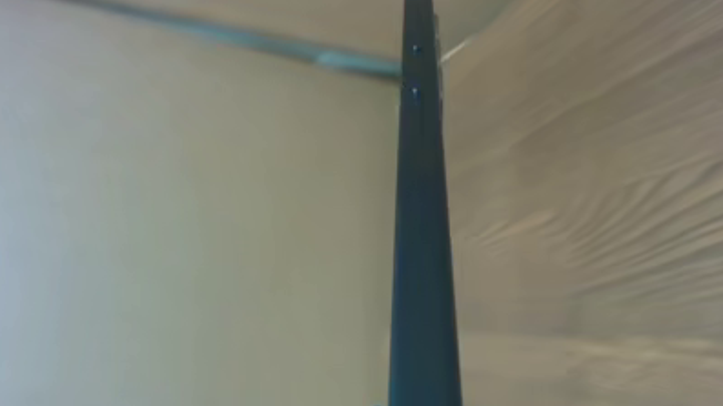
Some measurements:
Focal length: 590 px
For this photo, is the spot at pixel 13,121 or the spot at pixel 636,51 closer to the camera?
Answer:
the spot at pixel 636,51
Camera-to-spot at pixel 139,28 range in centimetres?
Answer:
95.3 centimeters
What is the depth value of the spot at pixel 601,286 in centimetres?
Answer:
45.7 centimeters
Need depth of the spot at pixel 22,388 from the camera. Give it in centimetres.
Answer:
80.8 centimeters
Depth reading at the spot at pixel 631,53 in centimetres?
Answer:
46.3 centimeters
